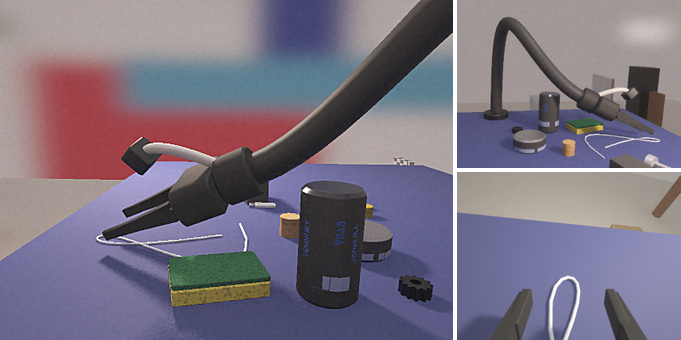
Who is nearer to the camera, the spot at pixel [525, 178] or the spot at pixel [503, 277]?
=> the spot at pixel [503, 277]
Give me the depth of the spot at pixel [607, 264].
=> around 18.1 cm
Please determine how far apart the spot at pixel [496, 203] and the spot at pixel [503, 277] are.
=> around 190.2 cm
